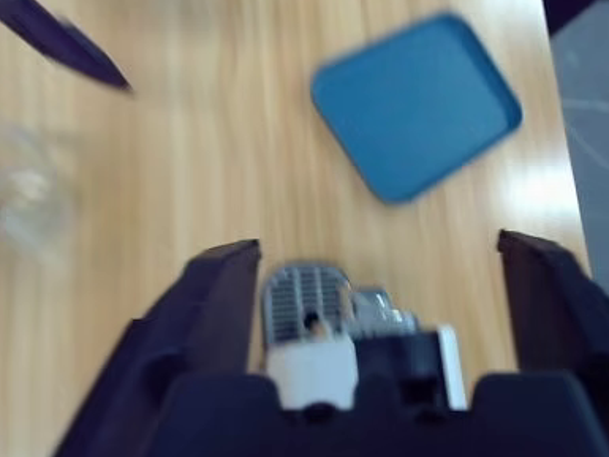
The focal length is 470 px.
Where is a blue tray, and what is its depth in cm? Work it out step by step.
Position in the image: (418, 100)
Edge pixels: (377, 41), (458, 167)
Size in the image = √((458 − 377)² + (167 − 41)²) = 150 px
Physical size ≈ 16.7 cm
Depth = focal length × physical size / size in the image = 470 × 16.7 / 150 = 52.3 cm
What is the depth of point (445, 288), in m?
0.50
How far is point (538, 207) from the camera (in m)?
0.57
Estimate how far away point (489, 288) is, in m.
0.52
